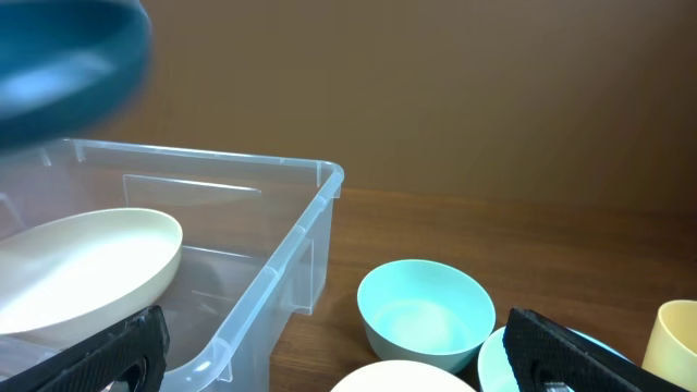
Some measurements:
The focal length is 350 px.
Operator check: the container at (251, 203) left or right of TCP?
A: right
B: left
B
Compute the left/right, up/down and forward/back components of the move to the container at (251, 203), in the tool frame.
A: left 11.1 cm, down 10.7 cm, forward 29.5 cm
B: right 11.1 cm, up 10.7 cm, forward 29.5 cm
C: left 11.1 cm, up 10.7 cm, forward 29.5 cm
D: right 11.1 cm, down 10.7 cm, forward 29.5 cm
A
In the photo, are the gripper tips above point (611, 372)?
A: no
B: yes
B
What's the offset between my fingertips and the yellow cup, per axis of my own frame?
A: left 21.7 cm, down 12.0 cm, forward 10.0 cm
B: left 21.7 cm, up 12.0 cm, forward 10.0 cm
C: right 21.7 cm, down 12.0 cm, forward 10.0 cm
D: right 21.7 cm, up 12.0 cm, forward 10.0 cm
C
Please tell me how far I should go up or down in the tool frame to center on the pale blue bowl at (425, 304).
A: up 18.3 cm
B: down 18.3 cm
B
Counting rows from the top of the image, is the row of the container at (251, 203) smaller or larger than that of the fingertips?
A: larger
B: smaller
B
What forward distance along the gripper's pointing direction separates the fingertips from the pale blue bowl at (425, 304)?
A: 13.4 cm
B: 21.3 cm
B
